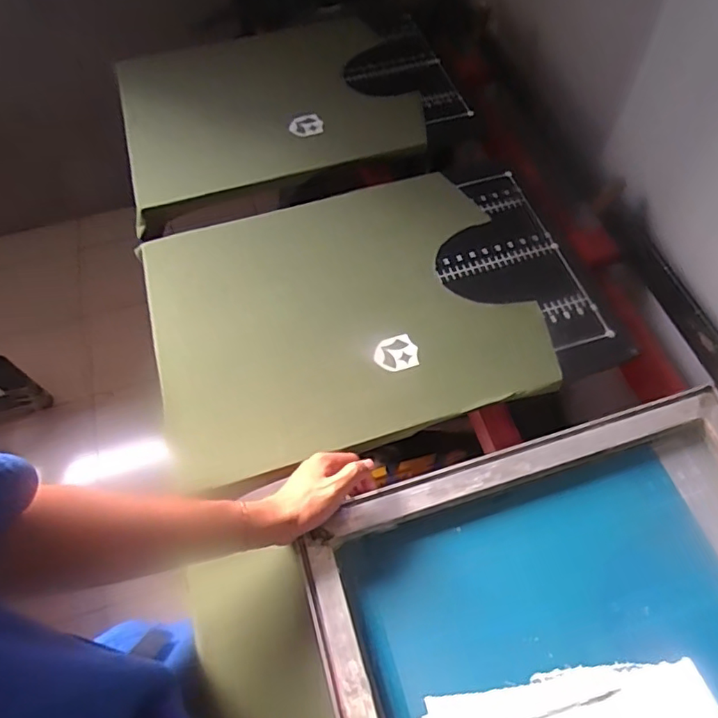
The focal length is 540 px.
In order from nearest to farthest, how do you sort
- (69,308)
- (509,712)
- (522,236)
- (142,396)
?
(509,712) → (522,236) → (142,396) → (69,308)

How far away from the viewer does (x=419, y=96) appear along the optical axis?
92.6cm

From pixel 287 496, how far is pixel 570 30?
89.6 centimetres

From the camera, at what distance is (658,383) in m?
0.772

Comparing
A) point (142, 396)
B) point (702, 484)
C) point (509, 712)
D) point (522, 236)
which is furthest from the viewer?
point (142, 396)

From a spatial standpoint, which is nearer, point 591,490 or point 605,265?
point 591,490

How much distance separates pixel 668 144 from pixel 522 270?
0.780ft

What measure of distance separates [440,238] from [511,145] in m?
0.328

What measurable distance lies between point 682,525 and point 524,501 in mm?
172

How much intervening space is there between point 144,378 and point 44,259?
582 mm

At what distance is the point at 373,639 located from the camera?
0.533 meters

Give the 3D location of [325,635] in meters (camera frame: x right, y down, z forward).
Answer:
(-0.030, 0.265, 0.516)

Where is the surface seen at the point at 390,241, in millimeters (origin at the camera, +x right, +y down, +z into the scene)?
(48, -170, 781)

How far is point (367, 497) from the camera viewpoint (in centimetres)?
58.2

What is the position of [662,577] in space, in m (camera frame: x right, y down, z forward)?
(0.317, 0.228, 0.542)

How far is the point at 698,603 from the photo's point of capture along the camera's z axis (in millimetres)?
526

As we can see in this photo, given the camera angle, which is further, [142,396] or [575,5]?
[142,396]

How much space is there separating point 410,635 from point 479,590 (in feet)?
0.277

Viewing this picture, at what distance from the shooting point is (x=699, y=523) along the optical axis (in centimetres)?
57.4

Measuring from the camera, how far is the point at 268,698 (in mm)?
527

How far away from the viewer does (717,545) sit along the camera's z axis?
0.560 meters

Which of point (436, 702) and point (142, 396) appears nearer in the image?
point (436, 702)

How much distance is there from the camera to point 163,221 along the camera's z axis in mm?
856
